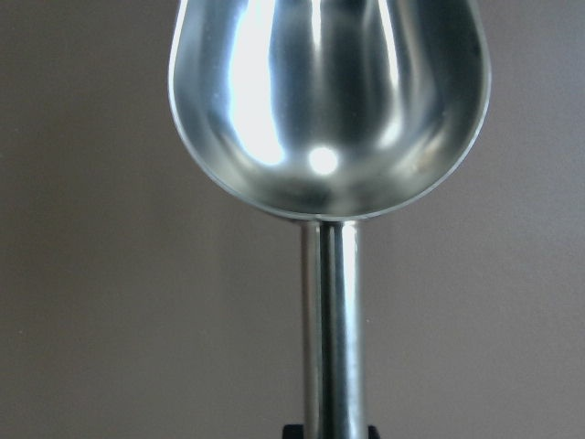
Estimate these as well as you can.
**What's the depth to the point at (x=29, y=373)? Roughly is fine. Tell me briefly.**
Approximately 243 millimetres.

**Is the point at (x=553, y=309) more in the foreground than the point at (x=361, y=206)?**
No

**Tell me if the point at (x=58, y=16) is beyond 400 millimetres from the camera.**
No

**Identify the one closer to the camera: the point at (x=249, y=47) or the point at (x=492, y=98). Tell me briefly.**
The point at (x=249, y=47) is closer to the camera.

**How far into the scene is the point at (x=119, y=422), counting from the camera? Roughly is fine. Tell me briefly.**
About 244 millimetres from the camera.

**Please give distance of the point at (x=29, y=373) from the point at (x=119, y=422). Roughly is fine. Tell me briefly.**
Around 59 millimetres, point to point.

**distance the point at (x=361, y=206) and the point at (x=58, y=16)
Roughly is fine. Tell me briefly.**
217 millimetres

